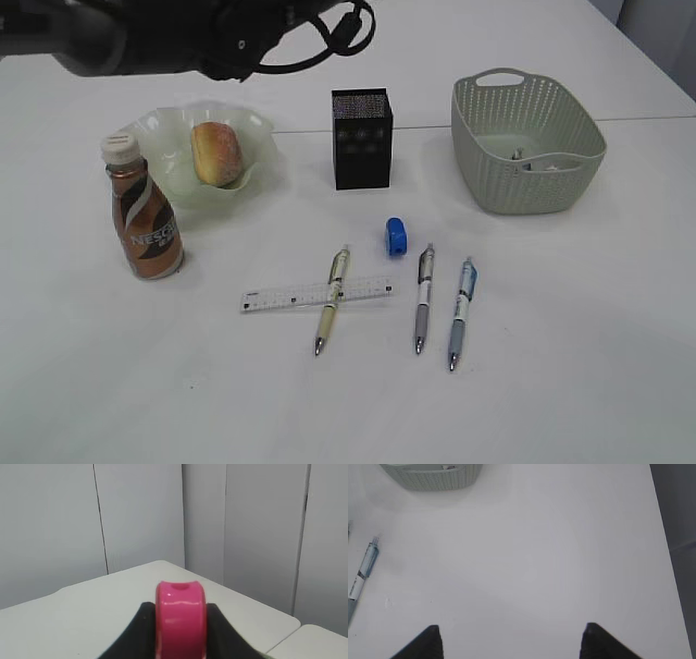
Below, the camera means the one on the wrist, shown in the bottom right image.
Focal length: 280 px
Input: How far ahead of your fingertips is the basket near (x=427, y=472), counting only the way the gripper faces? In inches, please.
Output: ~11.6 in
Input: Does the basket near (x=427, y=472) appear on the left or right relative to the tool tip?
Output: left
